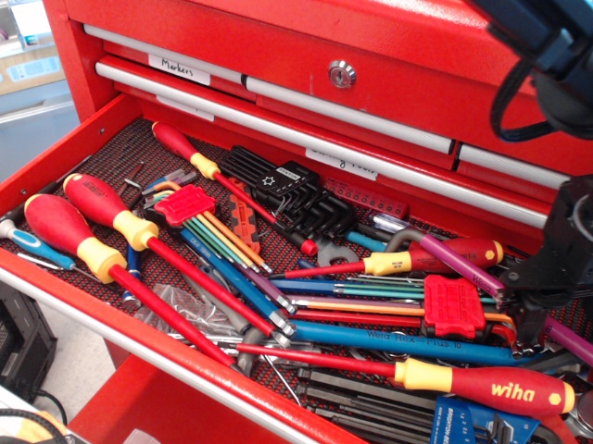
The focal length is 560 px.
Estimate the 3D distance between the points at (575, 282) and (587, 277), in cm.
0.8
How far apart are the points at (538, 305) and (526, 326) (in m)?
0.018
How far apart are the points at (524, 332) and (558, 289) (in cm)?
4.1
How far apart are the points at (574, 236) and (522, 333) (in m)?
0.074
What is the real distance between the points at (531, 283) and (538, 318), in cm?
2.7
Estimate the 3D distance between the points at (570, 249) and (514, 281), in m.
0.036
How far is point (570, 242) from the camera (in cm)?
32.1
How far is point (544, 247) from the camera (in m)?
0.341
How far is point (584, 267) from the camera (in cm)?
31.0
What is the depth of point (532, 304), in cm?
33.4
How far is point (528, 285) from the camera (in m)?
0.326
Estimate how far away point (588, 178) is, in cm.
31.6
